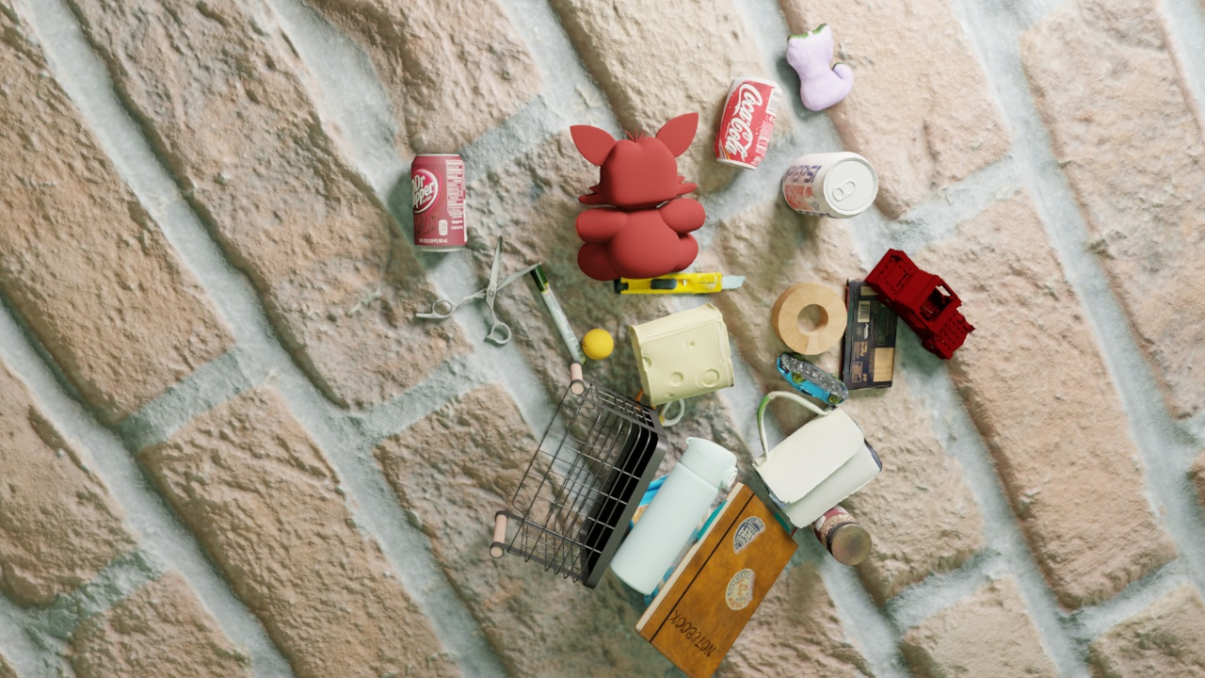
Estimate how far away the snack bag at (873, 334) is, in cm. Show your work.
Edges: (863, 280), (856, 389)
Actual size across the line of sight ≈ 14.7 cm
Apparent size = sqrt((863 - 856)^2 + (389 - 280)^2) = 109 px
Focal length ≈ 860 px
Distance = focal length * actual size / apparent size = 860 * 14.7 / 109 = 116.0 cm
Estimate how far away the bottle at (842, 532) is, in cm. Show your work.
Edges: (823, 514), (865, 560)
Actual size across the line of sight ≈ 8.4 cm
Apparent size = sqrt((865 - 823)^2 + (560 - 514)^2) = 62 px
Distance = focal length * actual size / apparent size = 860 * 8.4 / 62 = 116.5 cm
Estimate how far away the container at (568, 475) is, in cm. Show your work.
Edges: (625, 396), (539, 563)
Actual size across the line of sight ≈ 23.3 cm
Apparent size = sqrt((625 - 539)^2 + (563 - 396)^2) = 188 px
Distance = focal length * actual size / apparent size = 860 * 23.3 / 188 = 106.6 cm
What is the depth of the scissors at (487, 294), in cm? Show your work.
Edges: (416, 316), (539, 263)
Actual size across the line of sight ≈ 16.9 cm
Apparent size = sqrt((539 - 416)^2 + (316 - 263)^2) = 134 px
Distance = focal length * actual size / apparent size = 860 * 16.9 / 134 = 108.5 cm
